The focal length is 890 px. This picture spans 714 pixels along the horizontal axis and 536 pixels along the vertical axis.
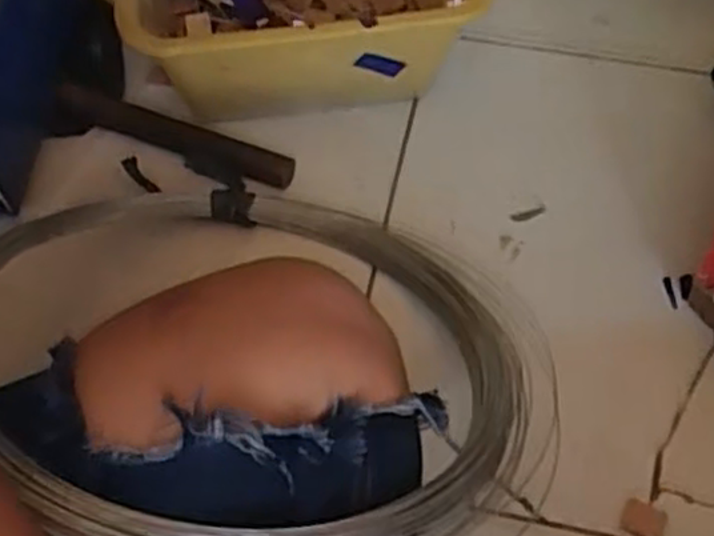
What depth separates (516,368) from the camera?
1.821 ft

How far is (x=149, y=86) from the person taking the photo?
28.77 inches

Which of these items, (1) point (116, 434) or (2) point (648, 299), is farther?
(2) point (648, 299)

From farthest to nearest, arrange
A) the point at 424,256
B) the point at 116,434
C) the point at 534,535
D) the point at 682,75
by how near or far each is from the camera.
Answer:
the point at 682,75
the point at 424,256
the point at 534,535
the point at 116,434

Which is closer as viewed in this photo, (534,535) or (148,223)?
(534,535)

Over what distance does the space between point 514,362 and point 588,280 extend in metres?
0.152

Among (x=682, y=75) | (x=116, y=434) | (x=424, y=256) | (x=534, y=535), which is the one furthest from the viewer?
(x=682, y=75)

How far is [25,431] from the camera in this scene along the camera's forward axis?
422 millimetres

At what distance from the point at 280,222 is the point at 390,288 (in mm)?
95

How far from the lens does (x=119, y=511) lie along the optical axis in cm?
40.0

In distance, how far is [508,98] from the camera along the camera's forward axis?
0.754 m

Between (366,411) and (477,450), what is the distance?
2.84 inches

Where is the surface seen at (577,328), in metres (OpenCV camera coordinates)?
(0.158, 0.043, 0.645)

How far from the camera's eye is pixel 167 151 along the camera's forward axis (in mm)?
696

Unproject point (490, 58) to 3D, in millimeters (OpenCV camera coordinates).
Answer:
(115, -180, 755)

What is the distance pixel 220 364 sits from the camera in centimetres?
42.6

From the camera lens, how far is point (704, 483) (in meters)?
0.561

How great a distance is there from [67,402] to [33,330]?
0.269 m

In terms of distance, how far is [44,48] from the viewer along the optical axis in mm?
711

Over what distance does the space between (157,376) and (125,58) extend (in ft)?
1.234

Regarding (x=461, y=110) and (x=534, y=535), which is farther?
(x=461, y=110)

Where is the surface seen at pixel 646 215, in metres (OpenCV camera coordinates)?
(0.227, -0.042, 0.699)
